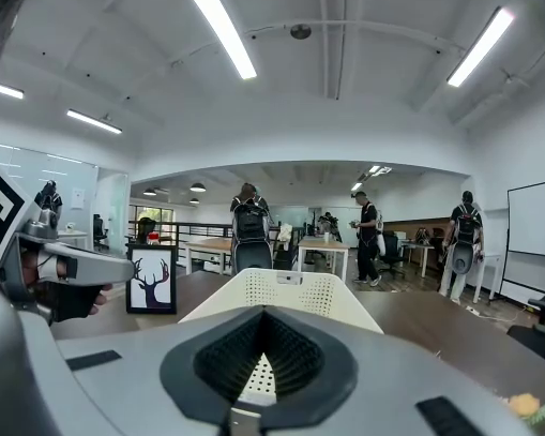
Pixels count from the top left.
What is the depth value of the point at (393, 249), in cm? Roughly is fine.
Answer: Around 329 cm.
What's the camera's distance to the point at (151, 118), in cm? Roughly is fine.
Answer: Around 315 cm.
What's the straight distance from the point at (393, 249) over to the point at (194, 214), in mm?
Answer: Around 5898 mm.
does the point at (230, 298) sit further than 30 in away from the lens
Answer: No.
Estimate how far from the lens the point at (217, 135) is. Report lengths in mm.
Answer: Around 3076 mm.
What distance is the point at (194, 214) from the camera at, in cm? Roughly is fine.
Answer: Around 518 cm.
